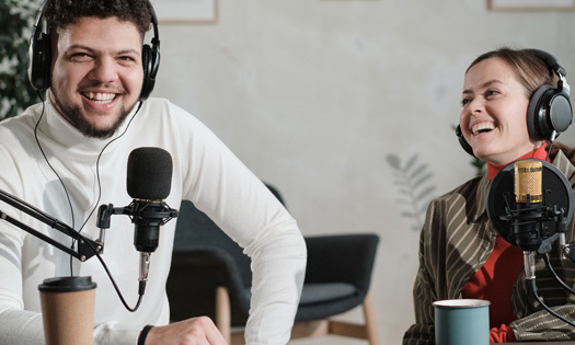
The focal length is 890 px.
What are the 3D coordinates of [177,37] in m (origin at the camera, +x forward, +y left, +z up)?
(4.26, 0.52, 0.64)

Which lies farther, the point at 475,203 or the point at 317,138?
the point at 317,138

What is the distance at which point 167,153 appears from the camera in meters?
1.38

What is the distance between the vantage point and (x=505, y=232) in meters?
1.44

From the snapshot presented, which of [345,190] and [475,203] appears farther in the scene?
[345,190]

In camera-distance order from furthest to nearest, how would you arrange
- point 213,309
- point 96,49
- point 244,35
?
point 244,35, point 213,309, point 96,49

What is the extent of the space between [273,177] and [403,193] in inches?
25.6

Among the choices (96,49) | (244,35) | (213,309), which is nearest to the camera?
(96,49)

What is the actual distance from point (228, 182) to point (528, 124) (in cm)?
67

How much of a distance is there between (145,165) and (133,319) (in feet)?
1.98

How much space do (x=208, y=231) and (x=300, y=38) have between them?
1.07m

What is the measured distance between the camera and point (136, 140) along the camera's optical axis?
76.2 inches

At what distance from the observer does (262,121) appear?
170 inches

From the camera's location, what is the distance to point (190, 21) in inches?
167

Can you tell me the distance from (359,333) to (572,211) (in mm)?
2527

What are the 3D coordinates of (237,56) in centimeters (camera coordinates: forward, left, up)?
(430, 24, 56)

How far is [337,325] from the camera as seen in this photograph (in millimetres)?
3941

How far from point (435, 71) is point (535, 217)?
3.09 meters

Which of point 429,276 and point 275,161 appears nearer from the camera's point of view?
point 429,276

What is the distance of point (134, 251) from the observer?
1.85 m

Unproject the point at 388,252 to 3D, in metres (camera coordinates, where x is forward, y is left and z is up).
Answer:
(4.42, -0.50, -0.40)

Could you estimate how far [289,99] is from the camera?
4344 mm

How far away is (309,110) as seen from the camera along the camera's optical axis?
436 cm
